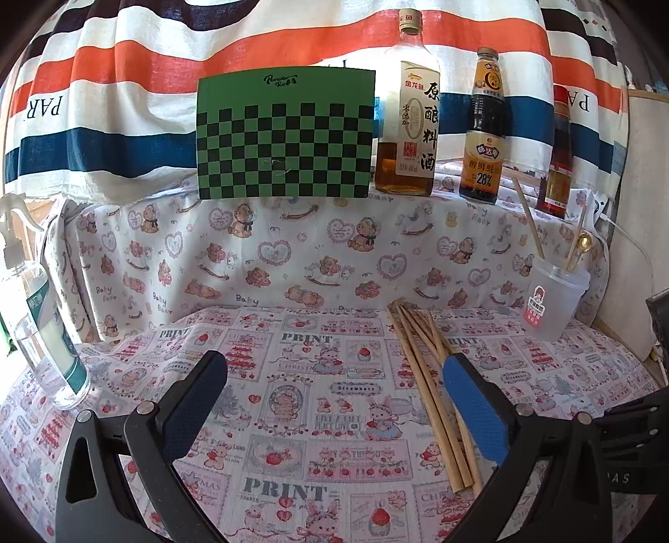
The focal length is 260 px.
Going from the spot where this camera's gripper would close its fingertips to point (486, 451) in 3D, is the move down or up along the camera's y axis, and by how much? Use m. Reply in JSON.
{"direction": "down", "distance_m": 0.022}

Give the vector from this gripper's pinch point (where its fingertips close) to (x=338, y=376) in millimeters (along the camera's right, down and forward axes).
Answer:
(5, 53, 90)

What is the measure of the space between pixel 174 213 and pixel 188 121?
0.128m

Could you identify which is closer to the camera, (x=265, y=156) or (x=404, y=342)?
(x=265, y=156)

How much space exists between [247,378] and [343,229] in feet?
0.576

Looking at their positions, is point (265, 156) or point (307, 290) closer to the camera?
point (265, 156)

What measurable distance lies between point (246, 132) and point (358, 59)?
191 millimetres

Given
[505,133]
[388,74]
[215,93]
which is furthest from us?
[505,133]

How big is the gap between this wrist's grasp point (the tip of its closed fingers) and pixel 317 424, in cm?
8.7

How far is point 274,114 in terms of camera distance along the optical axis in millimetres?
193

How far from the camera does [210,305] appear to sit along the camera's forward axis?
0.307 metres

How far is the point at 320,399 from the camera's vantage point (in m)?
0.194

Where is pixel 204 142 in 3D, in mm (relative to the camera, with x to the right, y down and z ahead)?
(-124, -132, 200)

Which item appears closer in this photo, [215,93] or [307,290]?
[215,93]

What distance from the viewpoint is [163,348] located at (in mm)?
251

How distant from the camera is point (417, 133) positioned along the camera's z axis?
9.40 inches

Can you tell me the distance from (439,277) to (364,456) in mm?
229

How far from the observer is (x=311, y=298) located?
0.311 meters

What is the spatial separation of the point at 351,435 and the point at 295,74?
0.303 metres

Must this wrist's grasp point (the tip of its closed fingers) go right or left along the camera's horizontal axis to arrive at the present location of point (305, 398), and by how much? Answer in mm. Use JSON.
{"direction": "left", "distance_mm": 22}

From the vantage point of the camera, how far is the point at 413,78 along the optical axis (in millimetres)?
205

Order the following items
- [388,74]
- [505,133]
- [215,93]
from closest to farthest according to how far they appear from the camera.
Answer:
[215,93] → [388,74] → [505,133]

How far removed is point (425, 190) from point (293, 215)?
0.513ft

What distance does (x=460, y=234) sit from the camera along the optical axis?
27.8 centimetres

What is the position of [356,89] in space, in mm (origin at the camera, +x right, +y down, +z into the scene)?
(22, -171, 184)

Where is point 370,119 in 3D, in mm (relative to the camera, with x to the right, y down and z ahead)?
(34, -145, 200)

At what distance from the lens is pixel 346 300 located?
31.0 centimetres
